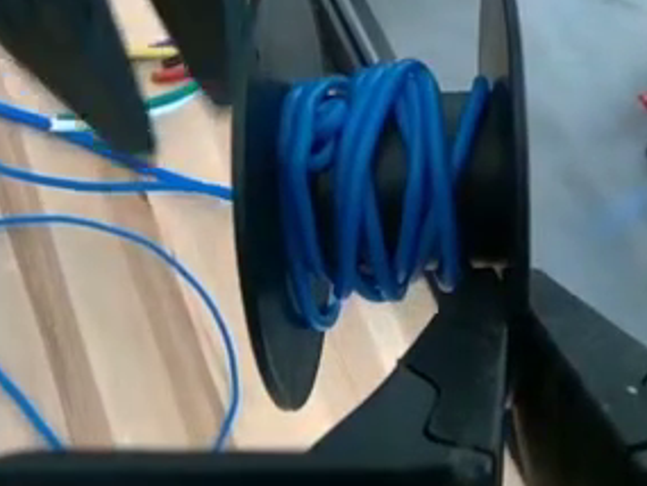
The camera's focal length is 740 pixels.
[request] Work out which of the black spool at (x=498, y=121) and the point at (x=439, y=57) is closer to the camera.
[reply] the black spool at (x=498, y=121)
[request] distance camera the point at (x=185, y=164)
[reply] approximately 35.3 centimeters
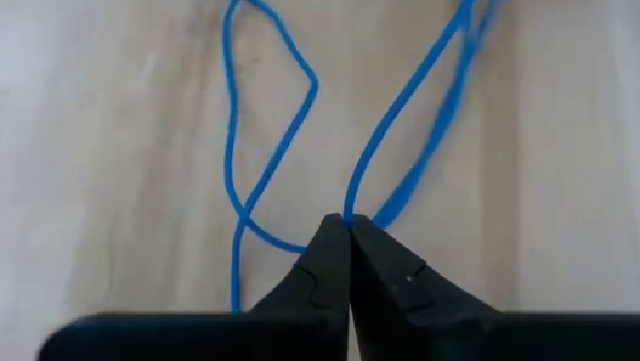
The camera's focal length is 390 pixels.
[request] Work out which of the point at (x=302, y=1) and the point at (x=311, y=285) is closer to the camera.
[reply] the point at (x=311, y=285)
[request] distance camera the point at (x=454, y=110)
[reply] approximately 13.3 centimeters
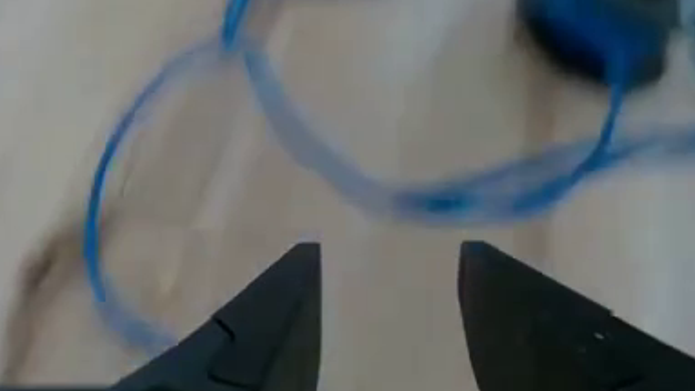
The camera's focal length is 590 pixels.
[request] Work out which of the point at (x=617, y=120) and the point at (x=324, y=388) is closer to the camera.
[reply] the point at (x=324, y=388)
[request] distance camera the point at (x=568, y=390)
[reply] approximately 6.7 centimeters
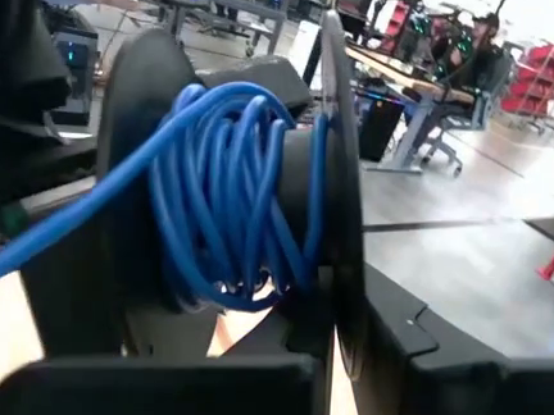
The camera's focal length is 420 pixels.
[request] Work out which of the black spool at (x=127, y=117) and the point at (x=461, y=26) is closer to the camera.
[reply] the black spool at (x=127, y=117)
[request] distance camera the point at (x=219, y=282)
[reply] approximately 10.1 centimeters
